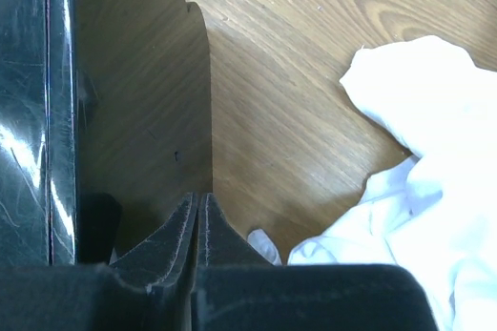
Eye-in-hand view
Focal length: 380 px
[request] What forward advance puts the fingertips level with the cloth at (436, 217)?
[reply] 17 mm
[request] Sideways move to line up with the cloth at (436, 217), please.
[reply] 121 mm right
